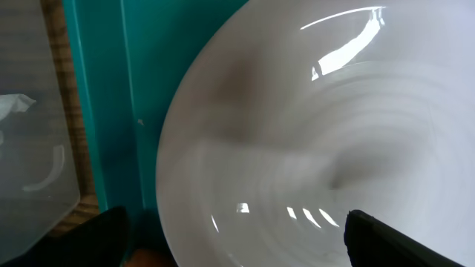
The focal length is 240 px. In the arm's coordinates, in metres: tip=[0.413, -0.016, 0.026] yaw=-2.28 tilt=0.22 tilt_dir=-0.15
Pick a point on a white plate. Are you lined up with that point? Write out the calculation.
White plate: pixel (319, 128)
Going straight down, the gripper lands at: (241, 190)
Gap right in the image ~ 0.034 m
Gap up in the image ~ 0.033 m
Image right, in the arm's axes = (cos(yaw), sin(yaw)) = (cos(-2.28), sin(-2.28)) = (-0.651, -0.759)
Image up, in the arm's axes = (-sin(yaw), cos(yaw)) = (0.759, -0.651)
Move = gap right * image right + gap up * image up = 0.034 * (-0.651, -0.759) + 0.033 * (0.759, -0.651) = (0.003, -0.047) m
New position = tip + move = (0.413, -0.016) + (0.003, -0.047) = (0.416, -0.063) m
Distance to move = sqrt(0.003**2 + (-0.047)**2) = 0.047 m
Lined up (within 0.02 m)? 0.047 >= 0.02, so no
